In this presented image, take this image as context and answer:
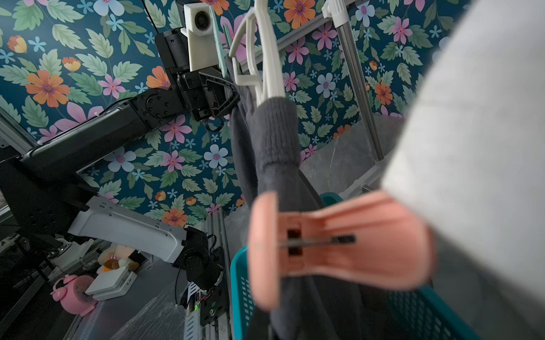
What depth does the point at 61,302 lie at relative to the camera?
2.333 ft

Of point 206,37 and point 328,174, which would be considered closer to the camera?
point 206,37

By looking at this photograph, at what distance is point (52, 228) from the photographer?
14.00 inches

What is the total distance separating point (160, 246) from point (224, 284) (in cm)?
18.6

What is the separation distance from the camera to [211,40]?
0.29 metres

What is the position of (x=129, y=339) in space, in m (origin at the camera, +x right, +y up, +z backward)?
(-0.380, -0.420, -0.562)

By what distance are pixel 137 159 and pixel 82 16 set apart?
38.4cm

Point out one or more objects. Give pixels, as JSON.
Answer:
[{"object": "salmon-pink clothespin", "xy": [334, 241]}]

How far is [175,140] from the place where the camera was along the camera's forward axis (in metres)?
0.72

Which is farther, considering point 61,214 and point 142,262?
point 142,262

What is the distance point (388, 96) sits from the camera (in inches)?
28.60

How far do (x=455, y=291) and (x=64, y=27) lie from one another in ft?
3.24

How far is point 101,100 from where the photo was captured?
631 millimetres

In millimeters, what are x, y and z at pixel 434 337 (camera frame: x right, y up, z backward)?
(188, -182, -234)

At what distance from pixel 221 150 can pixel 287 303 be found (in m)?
0.75

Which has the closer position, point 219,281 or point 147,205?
point 219,281

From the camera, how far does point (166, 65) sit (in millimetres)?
350

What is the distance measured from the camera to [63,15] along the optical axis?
0.55 metres
